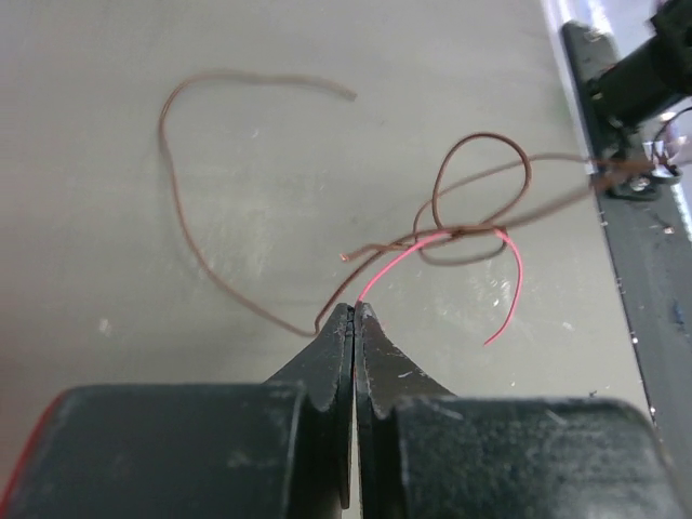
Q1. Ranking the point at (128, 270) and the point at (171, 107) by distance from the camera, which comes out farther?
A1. point at (171, 107)

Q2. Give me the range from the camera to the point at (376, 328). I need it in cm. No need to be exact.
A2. 12

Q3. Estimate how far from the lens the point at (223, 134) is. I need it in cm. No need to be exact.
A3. 25

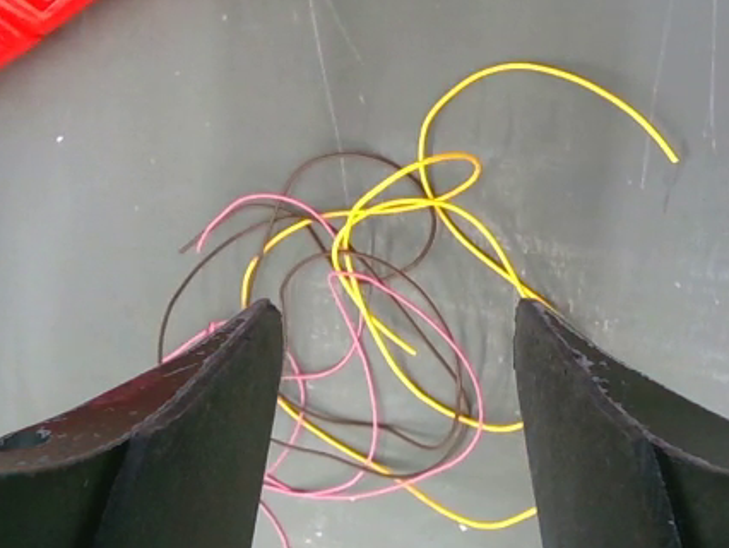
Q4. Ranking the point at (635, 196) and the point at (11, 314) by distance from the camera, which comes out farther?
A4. point at (11, 314)

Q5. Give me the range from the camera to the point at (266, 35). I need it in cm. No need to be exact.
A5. 29

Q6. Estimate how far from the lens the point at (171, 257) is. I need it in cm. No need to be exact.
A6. 34

